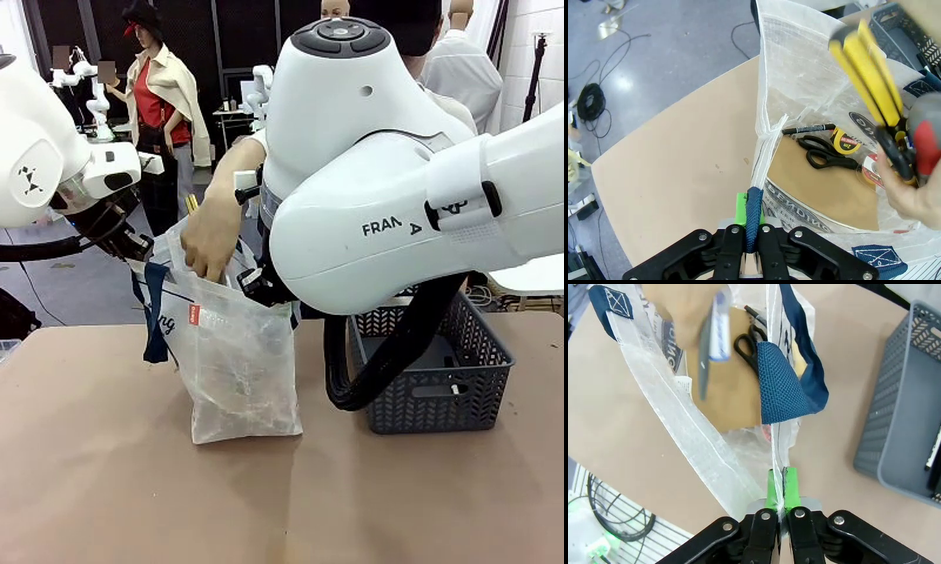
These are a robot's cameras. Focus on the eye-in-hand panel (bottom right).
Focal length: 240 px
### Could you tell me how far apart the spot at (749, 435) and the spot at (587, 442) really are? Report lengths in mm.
370

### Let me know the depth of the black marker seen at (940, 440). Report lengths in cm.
35.4

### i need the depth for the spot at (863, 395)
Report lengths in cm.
39.3

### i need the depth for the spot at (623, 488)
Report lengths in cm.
42.0

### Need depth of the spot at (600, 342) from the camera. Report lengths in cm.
45.5

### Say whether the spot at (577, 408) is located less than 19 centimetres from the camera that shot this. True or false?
False.

